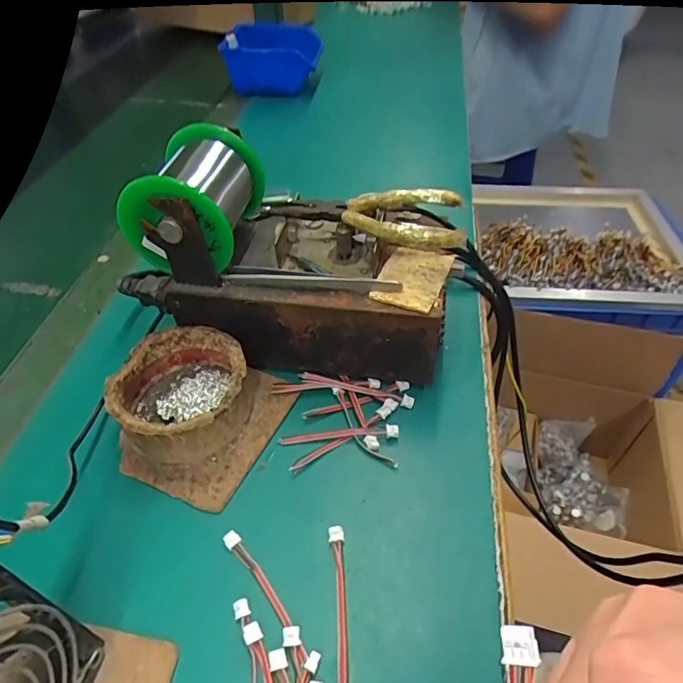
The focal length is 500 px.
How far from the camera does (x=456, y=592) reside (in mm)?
258

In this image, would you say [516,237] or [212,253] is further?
[516,237]

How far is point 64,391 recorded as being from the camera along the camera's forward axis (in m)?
0.345

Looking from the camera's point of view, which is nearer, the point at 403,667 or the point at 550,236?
the point at 403,667

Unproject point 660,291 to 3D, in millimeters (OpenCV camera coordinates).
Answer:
(631, -99, 987)

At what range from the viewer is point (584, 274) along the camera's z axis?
3.314 feet

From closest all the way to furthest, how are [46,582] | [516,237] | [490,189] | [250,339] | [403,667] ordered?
[403,667]
[46,582]
[250,339]
[516,237]
[490,189]

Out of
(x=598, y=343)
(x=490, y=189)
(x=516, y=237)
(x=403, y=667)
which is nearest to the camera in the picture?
(x=403, y=667)

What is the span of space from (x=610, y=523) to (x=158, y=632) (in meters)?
1.027

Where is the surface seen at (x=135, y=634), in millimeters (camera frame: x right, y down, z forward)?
(-101, 143, 244)

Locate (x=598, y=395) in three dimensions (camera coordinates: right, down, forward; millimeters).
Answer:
(529, 111, 1027)

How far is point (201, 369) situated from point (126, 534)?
0.120 metres

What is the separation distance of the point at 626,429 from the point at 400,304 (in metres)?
0.969

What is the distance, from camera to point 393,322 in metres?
0.308

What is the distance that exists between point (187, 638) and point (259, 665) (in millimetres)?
38

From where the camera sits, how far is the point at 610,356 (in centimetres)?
96.3

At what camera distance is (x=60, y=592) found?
257mm

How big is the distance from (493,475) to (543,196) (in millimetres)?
1108

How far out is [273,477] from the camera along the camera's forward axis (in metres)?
0.302

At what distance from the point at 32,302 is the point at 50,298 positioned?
0.014 m

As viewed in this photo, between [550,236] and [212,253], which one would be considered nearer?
[212,253]

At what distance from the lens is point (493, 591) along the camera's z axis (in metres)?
0.258

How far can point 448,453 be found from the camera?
0.317m
